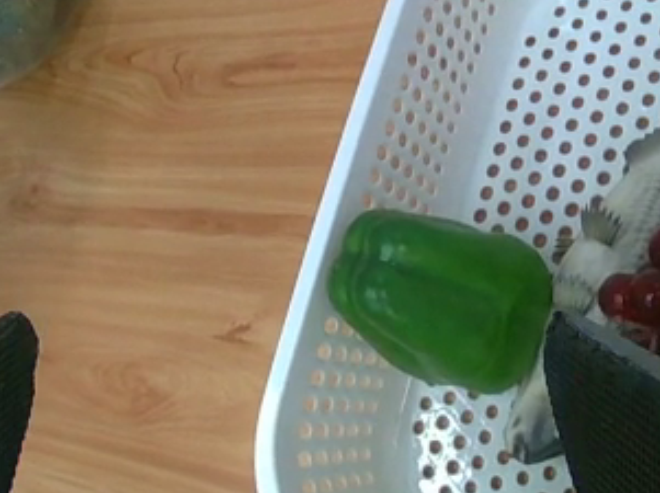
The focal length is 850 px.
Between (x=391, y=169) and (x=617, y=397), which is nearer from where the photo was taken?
(x=617, y=397)

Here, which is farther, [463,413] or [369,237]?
[463,413]

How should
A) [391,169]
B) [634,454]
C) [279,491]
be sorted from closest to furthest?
[634,454] < [279,491] < [391,169]

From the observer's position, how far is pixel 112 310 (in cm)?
51.0

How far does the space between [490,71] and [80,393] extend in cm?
30.0

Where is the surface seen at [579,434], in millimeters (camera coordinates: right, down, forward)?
(38, 29, 133)

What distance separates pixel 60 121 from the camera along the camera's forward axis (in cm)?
56.9

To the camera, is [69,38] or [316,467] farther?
[69,38]

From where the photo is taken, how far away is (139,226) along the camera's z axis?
1.700 feet

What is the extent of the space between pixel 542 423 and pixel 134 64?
1.158ft

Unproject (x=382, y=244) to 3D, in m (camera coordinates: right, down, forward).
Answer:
(0.021, -0.001, 0.339)

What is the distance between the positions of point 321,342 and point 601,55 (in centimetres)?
19.7

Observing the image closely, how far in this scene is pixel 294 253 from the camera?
468 mm

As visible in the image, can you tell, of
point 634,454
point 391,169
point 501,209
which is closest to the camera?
point 634,454

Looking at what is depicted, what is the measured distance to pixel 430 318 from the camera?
33.2cm

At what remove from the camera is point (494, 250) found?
0.34 m

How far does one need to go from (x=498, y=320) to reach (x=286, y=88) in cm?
21.8

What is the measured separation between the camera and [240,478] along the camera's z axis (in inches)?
17.65

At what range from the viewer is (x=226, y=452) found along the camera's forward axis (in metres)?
0.46

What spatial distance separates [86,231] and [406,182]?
0.767 ft

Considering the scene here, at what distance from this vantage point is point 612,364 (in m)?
0.12

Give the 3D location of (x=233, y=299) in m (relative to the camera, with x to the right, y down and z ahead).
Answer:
(-0.054, 0.029, 0.477)

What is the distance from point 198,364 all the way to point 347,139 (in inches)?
6.93
